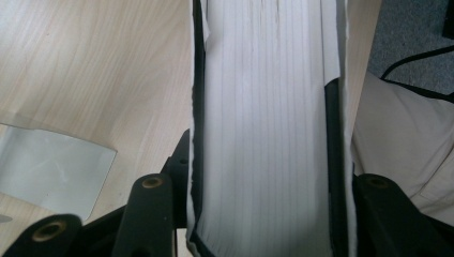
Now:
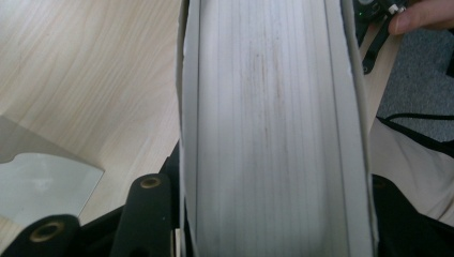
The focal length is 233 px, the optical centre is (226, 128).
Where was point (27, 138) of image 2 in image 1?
[42, 131]
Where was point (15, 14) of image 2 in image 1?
[15, 20]
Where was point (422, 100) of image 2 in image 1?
[421, 65]
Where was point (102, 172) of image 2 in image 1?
[114, 153]
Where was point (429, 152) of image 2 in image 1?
[428, 99]
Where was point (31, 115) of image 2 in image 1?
[43, 109]
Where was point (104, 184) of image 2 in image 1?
[118, 163]
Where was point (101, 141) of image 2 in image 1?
[110, 125]
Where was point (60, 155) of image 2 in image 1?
[74, 142]
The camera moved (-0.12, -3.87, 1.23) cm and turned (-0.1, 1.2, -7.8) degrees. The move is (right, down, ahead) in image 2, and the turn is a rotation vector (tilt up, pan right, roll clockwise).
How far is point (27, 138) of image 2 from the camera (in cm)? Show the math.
Match in image 1: (42, 131)
Lens distortion: small
With the camera's turn undone = (42, 131) rotated by (0.1, -1.2, 7.8) degrees = (35, 105)
Parallax in y = 105 - 138 = -33 px
Pixels from centre = 105 - 128 = -23 px
Depth = (focal length * move down - pixels from centre * move ahead) / parallax = (233 * (-3.87) - (-23) * 1.23) / (-33) = (-901.71 - (-28.29)) / (-33) = -873.42 / (-33) = 26.5 cm
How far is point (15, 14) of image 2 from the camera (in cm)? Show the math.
Match in image 1: (15, 20)
Lens distortion: small
With the camera's turn undone = (15, 20) rotated by (0.1, -1.2, 7.8) degrees = (23, -11)
Parallax in y = -11 - 14 = -25 px
Pixels from centre = -11 - 128 = -139 px
Depth = (focal length * move down - pixels from centre * move ahead) / parallax = (233 * (-3.87) - (-139) * 1.23) / (-25) = (-901.71 - (-170.97)) / (-25) = -730.74 / (-25) = 29.2 cm
